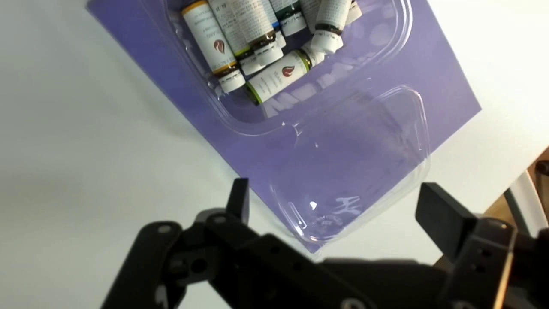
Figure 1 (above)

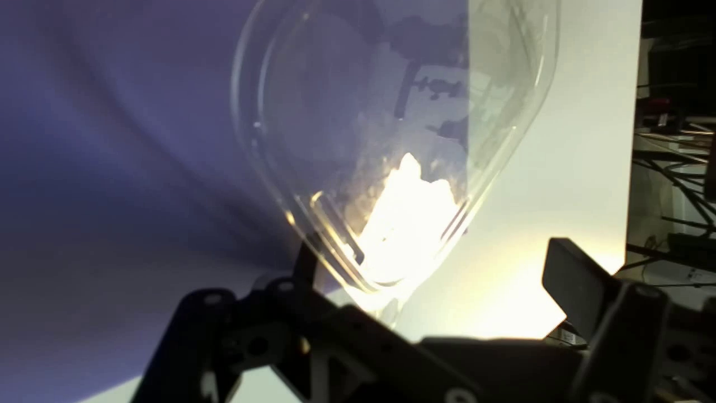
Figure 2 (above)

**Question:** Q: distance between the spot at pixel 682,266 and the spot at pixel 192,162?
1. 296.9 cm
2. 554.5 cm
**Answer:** 1. 296.9 cm

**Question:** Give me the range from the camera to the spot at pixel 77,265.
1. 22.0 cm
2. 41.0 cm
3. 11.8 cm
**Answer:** 3. 11.8 cm

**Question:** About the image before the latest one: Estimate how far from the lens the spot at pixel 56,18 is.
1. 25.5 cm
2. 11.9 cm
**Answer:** 1. 25.5 cm

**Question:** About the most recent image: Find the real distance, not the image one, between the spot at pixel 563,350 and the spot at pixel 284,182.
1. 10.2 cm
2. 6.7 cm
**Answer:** 1. 10.2 cm

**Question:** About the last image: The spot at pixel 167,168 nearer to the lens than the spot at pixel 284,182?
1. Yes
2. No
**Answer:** 1. Yes

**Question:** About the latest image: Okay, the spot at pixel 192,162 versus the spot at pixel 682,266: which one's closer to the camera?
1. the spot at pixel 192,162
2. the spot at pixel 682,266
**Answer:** 1. the spot at pixel 192,162

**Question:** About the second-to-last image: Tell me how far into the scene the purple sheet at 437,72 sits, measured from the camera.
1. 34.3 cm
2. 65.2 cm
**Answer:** 1. 34.3 cm

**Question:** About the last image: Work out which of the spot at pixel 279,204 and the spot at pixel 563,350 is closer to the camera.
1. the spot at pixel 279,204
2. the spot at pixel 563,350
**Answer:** 2. the spot at pixel 563,350

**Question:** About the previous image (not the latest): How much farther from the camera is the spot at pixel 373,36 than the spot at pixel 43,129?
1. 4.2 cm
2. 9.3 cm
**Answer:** 1. 4.2 cm

